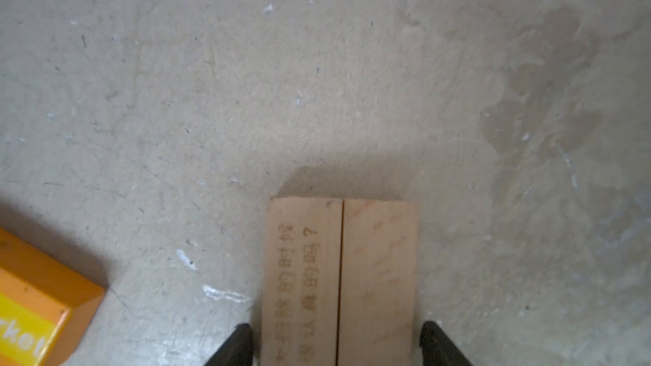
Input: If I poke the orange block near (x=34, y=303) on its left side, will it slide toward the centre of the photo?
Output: yes
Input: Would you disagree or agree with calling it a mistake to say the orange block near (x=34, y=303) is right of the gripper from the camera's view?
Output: agree
